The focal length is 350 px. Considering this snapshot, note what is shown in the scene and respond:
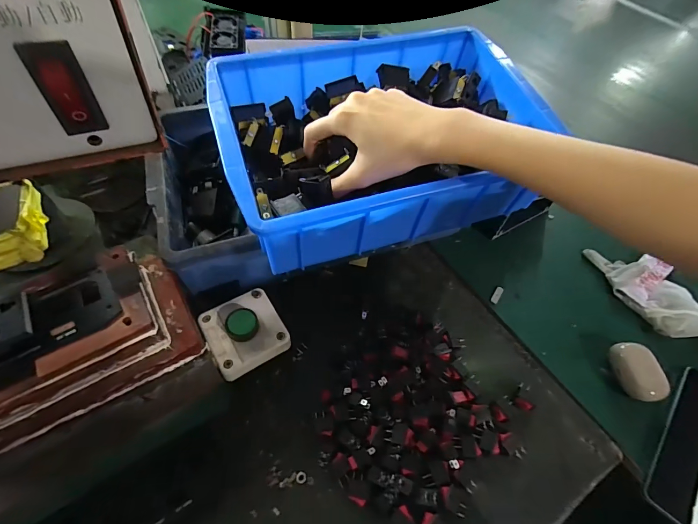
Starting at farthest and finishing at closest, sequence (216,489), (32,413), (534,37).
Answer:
(534,37)
(216,489)
(32,413)

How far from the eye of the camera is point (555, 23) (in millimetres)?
892

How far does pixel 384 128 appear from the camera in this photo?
27.2 centimetres

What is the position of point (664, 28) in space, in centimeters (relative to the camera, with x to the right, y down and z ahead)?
(90.5, -67.0, 100.2)

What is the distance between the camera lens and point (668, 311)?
1.346 feet

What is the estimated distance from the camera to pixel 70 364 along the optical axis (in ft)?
0.806

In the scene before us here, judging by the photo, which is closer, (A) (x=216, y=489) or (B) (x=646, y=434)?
(A) (x=216, y=489)

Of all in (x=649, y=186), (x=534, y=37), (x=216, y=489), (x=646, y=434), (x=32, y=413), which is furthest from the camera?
(x=534, y=37)

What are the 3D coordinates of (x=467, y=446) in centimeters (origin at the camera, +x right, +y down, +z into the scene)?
(10.9, 17.0, 32.2)

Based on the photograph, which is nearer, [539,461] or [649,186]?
[649,186]

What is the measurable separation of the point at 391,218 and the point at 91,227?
32.4cm

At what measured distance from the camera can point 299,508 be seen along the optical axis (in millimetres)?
301

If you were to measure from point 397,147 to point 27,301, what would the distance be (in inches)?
11.72

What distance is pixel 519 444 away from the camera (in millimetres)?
330

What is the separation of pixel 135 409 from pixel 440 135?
31.7 centimetres

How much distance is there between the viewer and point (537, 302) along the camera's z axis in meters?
0.428

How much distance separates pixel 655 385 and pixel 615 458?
92 mm

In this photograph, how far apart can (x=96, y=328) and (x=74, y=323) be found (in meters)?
0.015

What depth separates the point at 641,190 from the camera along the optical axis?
225 millimetres

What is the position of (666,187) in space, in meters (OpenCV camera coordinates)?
(0.196, -0.046, 0.215)

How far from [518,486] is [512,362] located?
116 millimetres

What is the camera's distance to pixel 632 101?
40.83 inches

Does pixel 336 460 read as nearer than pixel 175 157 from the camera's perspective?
Yes
